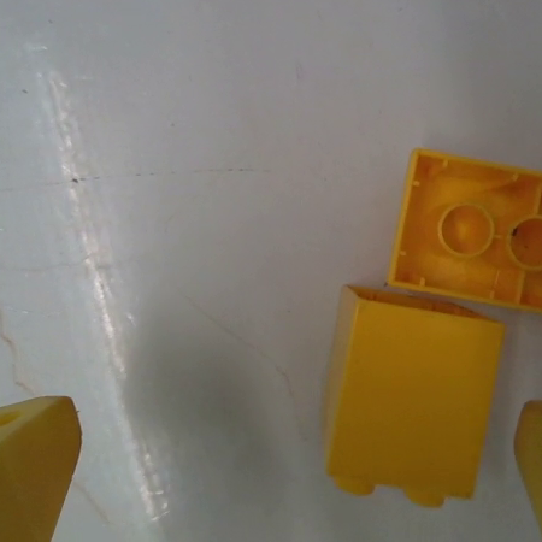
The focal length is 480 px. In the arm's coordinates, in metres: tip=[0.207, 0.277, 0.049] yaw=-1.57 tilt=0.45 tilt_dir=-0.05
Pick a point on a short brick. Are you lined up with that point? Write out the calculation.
Short brick: at (416, 399)
Spot straight below the gripper: (296, 373)
Offset right in the image: about 0.024 m
Offset up in the image: about 0.003 m
Image right, in the arm's axes = (cos(yaw), sin(yaw)) = (cos(-1.57), sin(-1.57)) = (0.001, -1.000)
Image up, in the arm's axes = (-sin(yaw), cos(yaw)) = (1.000, 0.001)
Move = offset right * image right + offset up * image up = 0.024 * (0.001, -1.000) + 0.003 * (1.000, 0.001) = (0.003, -0.024) m
New position = tip + move = (0.207, 0.277) + (0.003, -0.024) = (0.210, 0.253) m
Length of the move = sqrt(0.003^2 + (-0.024)^2) = 0.024 m
Lined up (within 0.02 m)? 0.024 >= 0.02, so no
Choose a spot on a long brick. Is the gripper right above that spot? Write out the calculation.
Long brick: at (530, 241)
Spot straight below the gripper: (296, 373)
Offset right in the image: about 0.053 m
Offset up in the image: about 0.036 m
Image right, in the arm's axes = (cos(yaw), sin(yaw)) = (cos(-1.57), sin(-1.57)) = (0.001, -1.000)
Image up, in the arm's axes = (-sin(yaw), cos(yaw)) = (1.000, 0.001)
Move = offset right * image right + offset up * image up = 0.053 * (0.001, -1.000) + 0.036 * (1.000, 0.001) = (0.036, -0.053) m
New position = tip + move = (0.207, 0.277) + (0.036, -0.053) = (0.243, 0.224) m
Length of the move = sqrt(0.036^2 + (-0.053)^2) = 0.064 m
Lined up (within 0.02 m)? 0.064 >= 0.02, so no
